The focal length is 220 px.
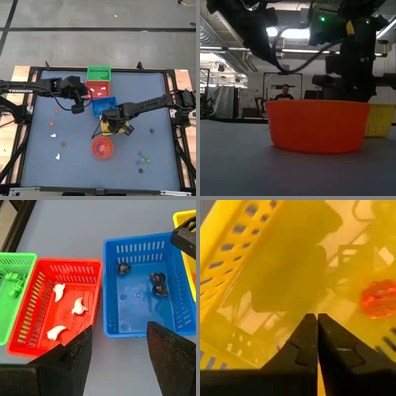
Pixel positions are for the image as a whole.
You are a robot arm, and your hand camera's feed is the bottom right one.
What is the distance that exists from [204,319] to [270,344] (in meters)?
0.039

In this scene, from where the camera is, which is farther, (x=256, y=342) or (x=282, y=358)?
(x=256, y=342)

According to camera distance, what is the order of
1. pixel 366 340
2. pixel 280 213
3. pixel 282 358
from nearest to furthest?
pixel 282 358 → pixel 280 213 → pixel 366 340

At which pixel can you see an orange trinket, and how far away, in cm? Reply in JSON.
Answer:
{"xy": [383, 298], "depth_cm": 12.1}

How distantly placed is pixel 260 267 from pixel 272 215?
0.026 metres

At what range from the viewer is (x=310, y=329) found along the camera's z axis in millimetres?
85

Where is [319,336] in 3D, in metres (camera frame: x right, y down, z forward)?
(0.008, 0.015, 0.086)

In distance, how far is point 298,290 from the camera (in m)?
0.116

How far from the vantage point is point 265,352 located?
12.5 cm

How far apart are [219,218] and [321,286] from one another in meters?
0.069

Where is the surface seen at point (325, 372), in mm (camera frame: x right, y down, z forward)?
(11, 29, 87)

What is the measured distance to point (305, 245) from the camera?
10.9cm

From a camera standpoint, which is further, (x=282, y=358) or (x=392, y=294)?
(x=392, y=294)

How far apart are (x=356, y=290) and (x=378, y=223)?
36mm

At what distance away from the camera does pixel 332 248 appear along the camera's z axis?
0.111 metres

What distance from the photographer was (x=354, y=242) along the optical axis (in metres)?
0.112

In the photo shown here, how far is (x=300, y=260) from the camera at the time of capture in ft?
0.366

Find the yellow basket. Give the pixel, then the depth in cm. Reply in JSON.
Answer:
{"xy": [280, 257], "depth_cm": 11.0}

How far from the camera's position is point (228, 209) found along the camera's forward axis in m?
0.059
